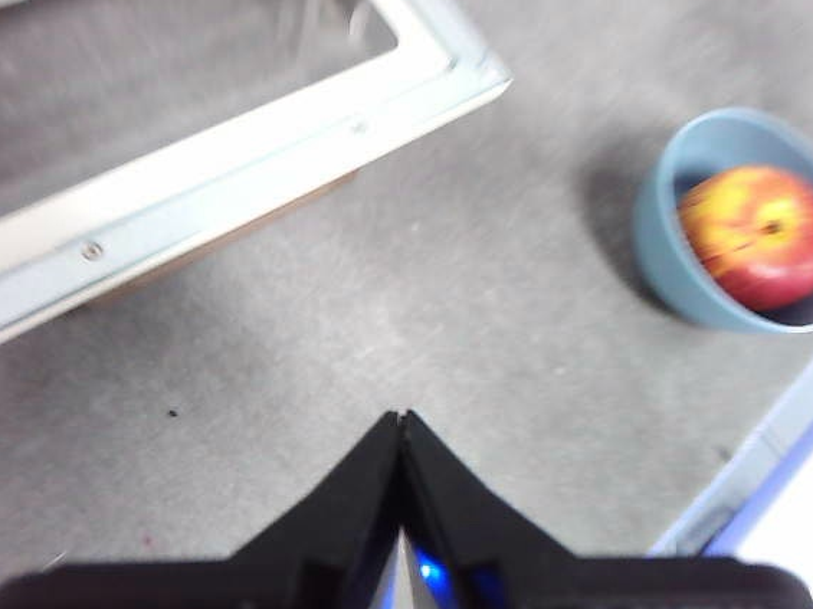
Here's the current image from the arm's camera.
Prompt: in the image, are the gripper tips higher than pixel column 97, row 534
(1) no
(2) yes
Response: (2) yes

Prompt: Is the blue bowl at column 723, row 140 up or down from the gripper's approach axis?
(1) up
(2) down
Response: (1) up

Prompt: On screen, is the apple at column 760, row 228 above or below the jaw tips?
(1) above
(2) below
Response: (1) above

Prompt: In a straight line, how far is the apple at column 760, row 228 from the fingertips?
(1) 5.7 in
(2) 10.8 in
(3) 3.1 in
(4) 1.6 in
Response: (2) 10.8 in

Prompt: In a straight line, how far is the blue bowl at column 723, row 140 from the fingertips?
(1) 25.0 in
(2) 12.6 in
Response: (2) 12.6 in

